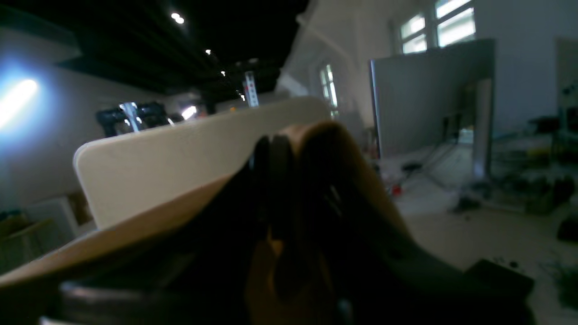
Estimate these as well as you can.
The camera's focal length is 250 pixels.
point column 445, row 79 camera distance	28 inches.
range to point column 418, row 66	27 inches.
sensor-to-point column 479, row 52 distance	28 inches.
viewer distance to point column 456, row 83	28 inches.
